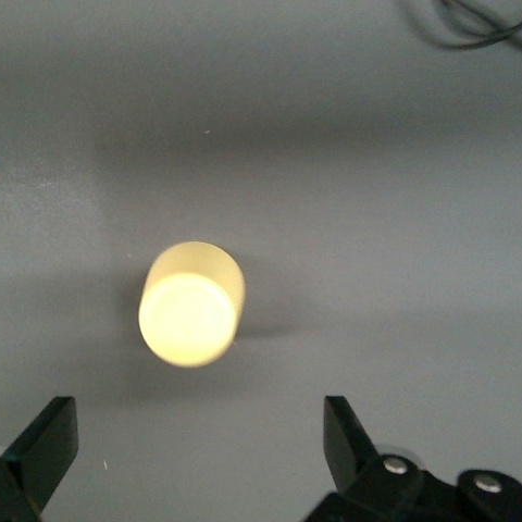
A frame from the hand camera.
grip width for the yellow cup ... 6 cm
